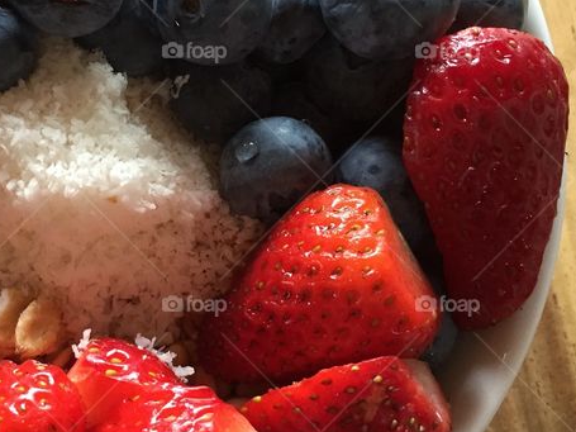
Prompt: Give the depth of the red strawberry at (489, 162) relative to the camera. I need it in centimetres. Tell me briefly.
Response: The depth of the red strawberry at (489, 162) is 21.5 cm.

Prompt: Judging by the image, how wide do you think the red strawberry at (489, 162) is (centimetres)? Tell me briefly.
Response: The real-world width of the red strawberry at (489, 162) is close to 1.9 cm.

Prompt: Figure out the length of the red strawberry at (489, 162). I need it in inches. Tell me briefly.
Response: The real-world length of the red strawberry at (489, 162) comes to approximately 1.4 in.

